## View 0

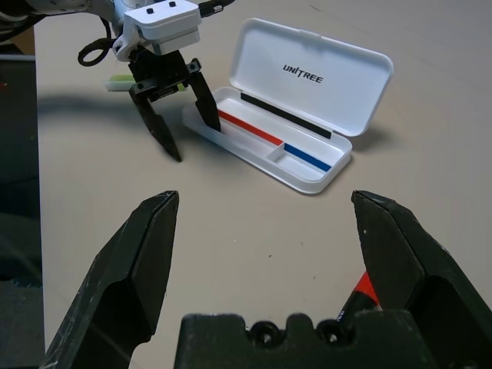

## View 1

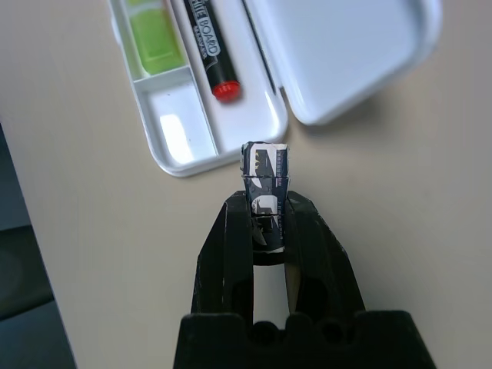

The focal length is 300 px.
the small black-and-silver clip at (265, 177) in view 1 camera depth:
11.7 cm.
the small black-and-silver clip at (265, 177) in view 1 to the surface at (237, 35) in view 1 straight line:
12.8 cm.
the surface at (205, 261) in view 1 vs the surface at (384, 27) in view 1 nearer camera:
The surface at (205, 261) in view 1.
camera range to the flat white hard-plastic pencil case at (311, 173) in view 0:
29.7 cm.
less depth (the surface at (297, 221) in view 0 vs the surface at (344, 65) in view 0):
The surface at (297, 221) in view 0.
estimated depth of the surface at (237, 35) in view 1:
20.0 cm.
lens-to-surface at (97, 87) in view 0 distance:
43.2 cm.
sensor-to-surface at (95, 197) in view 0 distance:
28.7 cm.
